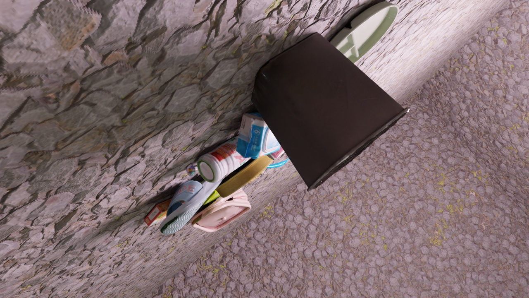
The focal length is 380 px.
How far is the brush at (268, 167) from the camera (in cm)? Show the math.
Edge pixels: (248, 181), (289, 160)
Actual size parallel to the image plane ≈ 17.4 cm
Apparent size = √((289 - 248)² + (181 - 160)²) = 46 px
Distance = focal length · actual size / apparent size = 380 · 17.4 / 46 = 143.7 cm
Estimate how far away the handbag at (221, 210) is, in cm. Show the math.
Edge pixels: (194, 227), (246, 194)
Actual size parallel to the image plane ≈ 21.1 cm
Apparent size = √((246 - 194)² + (227 - 194)²) = 62 px
Distance = focal length · actual size / apparent size = 380 · 21.1 / 62 = 129.3 cm
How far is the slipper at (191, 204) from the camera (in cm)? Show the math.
Edge pixels: (205, 181), (161, 233)
Actual size parallel to the image plane ≈ 17.1 cm
Apparent size = √((205 - 161)² + (233 - 181)²) = 68 px
Distance = focal length · actual size / apparent size = 380 · 17.1 / 68 = 95.6 cm
